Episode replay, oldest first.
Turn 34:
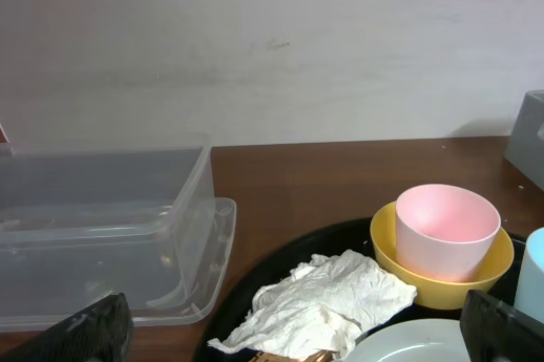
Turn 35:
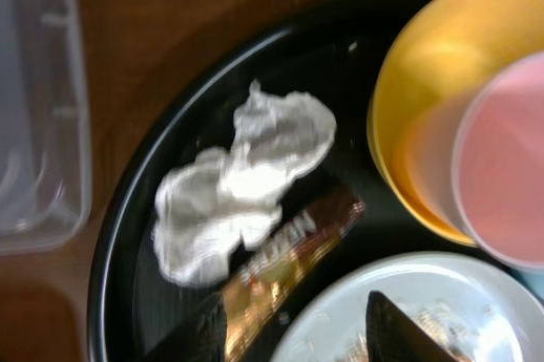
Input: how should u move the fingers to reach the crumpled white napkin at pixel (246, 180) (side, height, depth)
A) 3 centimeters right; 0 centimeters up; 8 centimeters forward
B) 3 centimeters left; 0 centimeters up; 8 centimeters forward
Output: B)
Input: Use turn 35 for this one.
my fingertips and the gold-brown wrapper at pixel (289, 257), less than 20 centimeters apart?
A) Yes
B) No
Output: A)
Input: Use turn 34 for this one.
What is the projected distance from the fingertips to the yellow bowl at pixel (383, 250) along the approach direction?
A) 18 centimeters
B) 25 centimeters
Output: A)
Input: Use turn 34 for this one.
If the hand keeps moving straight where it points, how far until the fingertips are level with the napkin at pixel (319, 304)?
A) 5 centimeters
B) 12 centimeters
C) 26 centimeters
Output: B)
